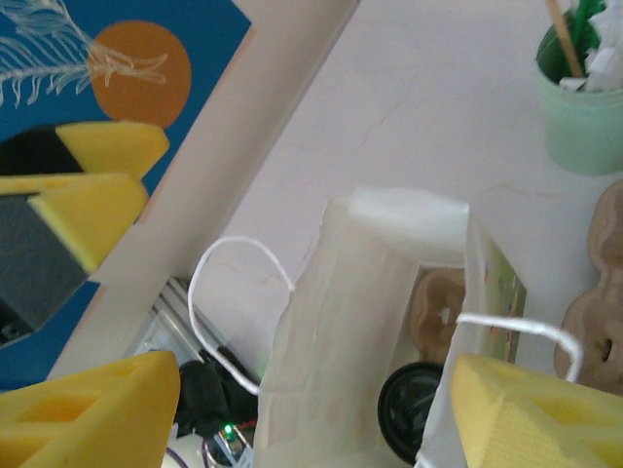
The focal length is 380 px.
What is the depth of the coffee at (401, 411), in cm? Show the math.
Physical size: about 7.9 cm
Opposite edges: (391, 448), (417, 361)
Size in pixels = sqrt((417 - 391)^2 + (448 - 361)^2) = 91 px
Depth = focal length * physical size / size in pixels = 380 * 7.9 / 91 = 33.0 cm
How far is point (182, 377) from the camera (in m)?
0.484
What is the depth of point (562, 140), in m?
0.394
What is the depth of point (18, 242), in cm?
13.4
